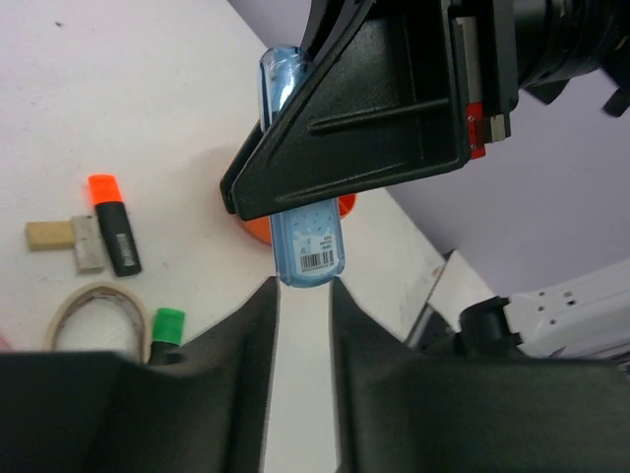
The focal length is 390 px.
### Of the two, the tan block at pixel (48, 236) and pixel (459, 60), which one is farther back? Tell me briefly.
My answer is the tan block at pixel (48, 236).

### Of the two, the translucent blue highlighter at pixel (307, 241) and pixel (346, 241), which one is farther back? Tell me briefly.
My answer is pixel (346, 241).

### Of the two, pixel (446, 224) and pixel (382, 306), which one is farther back? Tell me briefly.
My answer is pixel (446, 224).

### Of the two, pixel (349, 53) and pixel (311, 362), which one is farther back? Tell me briefly.
My answer is pixel (311, 362).

### How far is pixel (410, 280) from me, looking through this camera? Measure in cm. Tell me briefly.
That's 63.6 centimeters.

### Measure how far the tan block at pixel (48, 236) and the translucent blue highlighter at pixel (307, 241) are from each other. Measure in cm. Tell me briefly.
Straight line: 28.8 centimeters.

